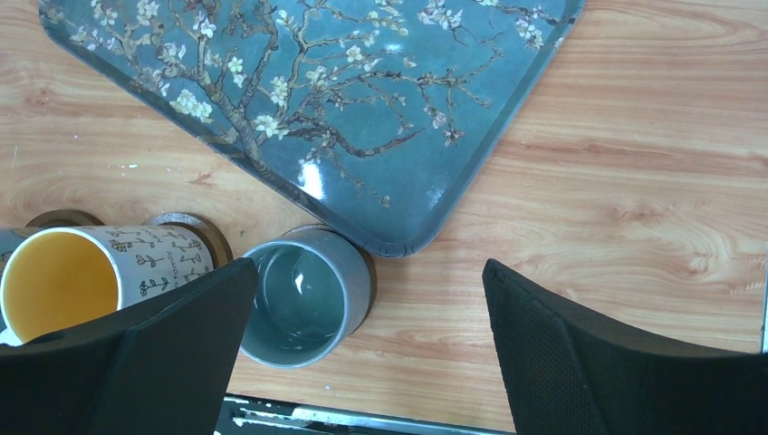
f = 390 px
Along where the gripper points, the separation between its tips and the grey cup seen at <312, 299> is 8.7 cm.
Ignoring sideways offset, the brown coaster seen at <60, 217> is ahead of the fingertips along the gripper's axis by 16.4 cm.
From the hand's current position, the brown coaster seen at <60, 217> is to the left.
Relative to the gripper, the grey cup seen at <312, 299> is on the left.
